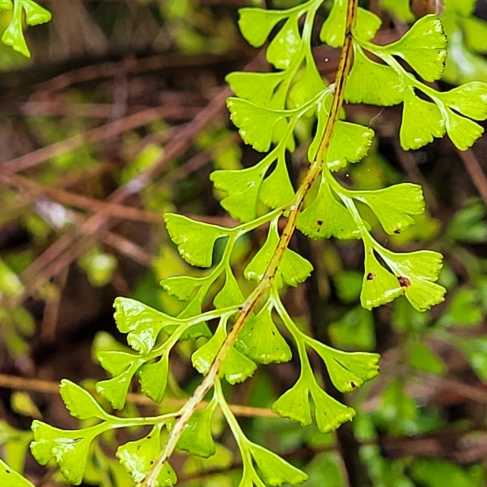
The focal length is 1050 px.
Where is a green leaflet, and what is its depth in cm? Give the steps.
Location: (321, 401)
Edge pixels: (282, 394), (351, 419)
Apparent size = sqrt((351 - 282)^2 + (419 - 394)^2) = 73 px
Physical size ≈ 1.1 cm
Distance from the camera = focal length * physical size / apparent size = 1050 * 1.1 / 73 = 15.8 cm
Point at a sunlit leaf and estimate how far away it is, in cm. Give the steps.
Location: (394, 205)
Edge pixels: (353, 197), (423, 207)
Apparent size = sqrt((423 - 353)^2 + (207 - 197)^2) = 71 px
Physical size ≈ 1.0 cm
Distance from the camera = focal length * physical size / apparent size = 1050 * 1.0 / 71 = 14.8 cm
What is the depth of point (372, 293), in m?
0.150
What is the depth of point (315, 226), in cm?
15.3
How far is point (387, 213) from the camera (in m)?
0.154
